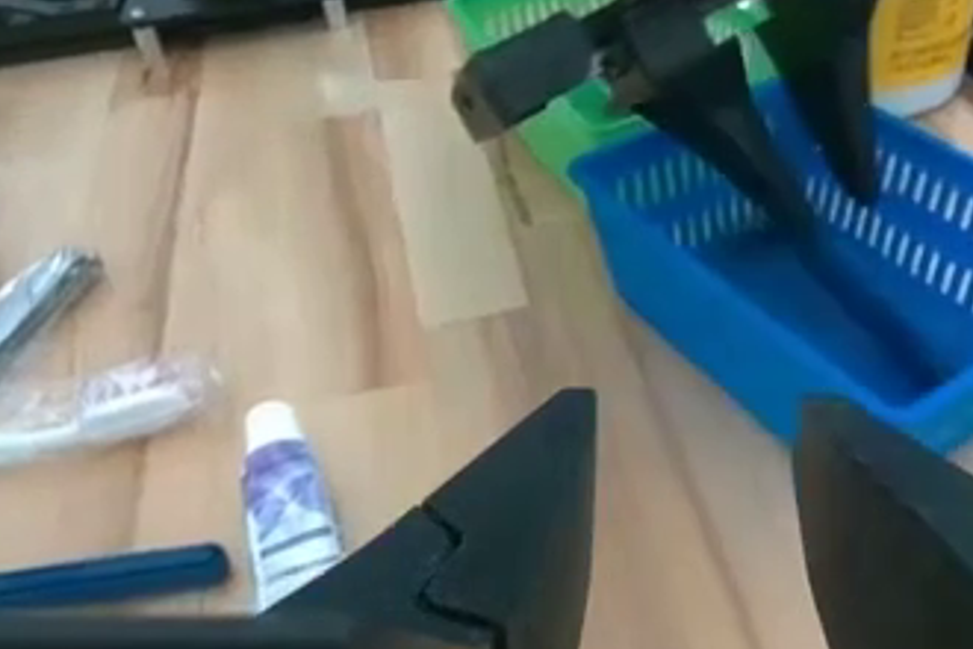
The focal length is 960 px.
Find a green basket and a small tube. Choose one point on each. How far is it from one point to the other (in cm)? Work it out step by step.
Green basket: pixel (502, 7), depth ~ 45.9 cm
Small tube: pixel (287, 497), depth ~ 26.6 cm
Difference across the image ~ 19.1 cm
Depth difference = 45.9 - 26.6 = 19.3 cm
Straight-line distance = sqrt(difference across the image**2 + depth difference**2) = sqrt(19.1**2 + 19.3**2) = 27.2 cm
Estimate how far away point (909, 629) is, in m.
0.075
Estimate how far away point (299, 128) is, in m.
0.471
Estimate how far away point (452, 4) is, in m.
0.438
